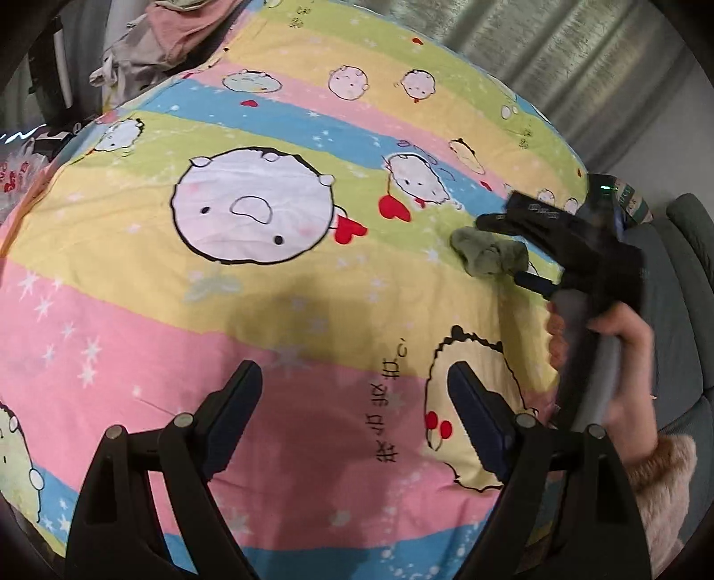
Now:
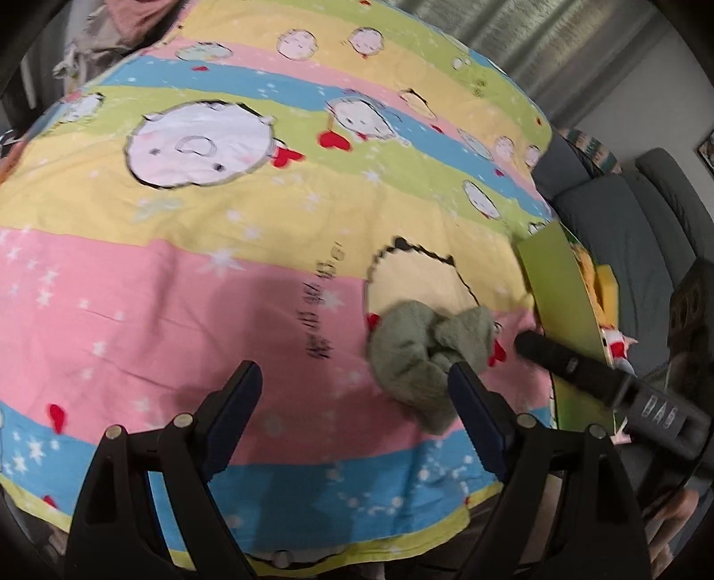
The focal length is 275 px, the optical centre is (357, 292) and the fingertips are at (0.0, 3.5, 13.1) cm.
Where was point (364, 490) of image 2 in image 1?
[409, 562]
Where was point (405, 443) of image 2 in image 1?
[449, 525]
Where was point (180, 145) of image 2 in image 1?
[235, 205]
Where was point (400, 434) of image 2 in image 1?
[446, 519]
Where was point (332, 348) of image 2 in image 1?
[396, 451]
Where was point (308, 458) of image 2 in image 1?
[368, 543]
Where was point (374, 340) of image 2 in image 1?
[432, 440]
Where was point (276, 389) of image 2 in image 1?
[344, 490]
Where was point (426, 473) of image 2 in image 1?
[463, 550]
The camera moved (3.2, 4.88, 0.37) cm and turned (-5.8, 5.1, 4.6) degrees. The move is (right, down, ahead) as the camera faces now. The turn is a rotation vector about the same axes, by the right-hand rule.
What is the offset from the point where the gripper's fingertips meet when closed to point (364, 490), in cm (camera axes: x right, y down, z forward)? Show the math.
Match in image 1: (409, 562)
Lens distortion: too large to triangulate
Depth by eye ≈ 12.2 cm
Right of the camera ≈ 0.4 cm
Down from the camera ≈ 10.8 cm
From the fingertips = (right, down, depth) - fingertips = (0.4, 10.8, 12.2) - (0.0, 3.5, 13.1) = (0.4, 7.3, -0.9) cm
Between the fingers? no
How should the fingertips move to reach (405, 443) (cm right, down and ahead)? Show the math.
Match in image 1: (449, 525)
Lens distortion: too large to triangulate
Depth by eye ≈ 14.3 cm
Right of the camera ≈ 2.8 cm
Down from the camera ≈ 8.9 cm
From the fingertips = (right, down, depth) - fingertips = (2.8, 8.9, 14.3) - (0.0, 3.5, 13.1) = (2.8, 5.4, 1.2) cm
Between the fingers? no
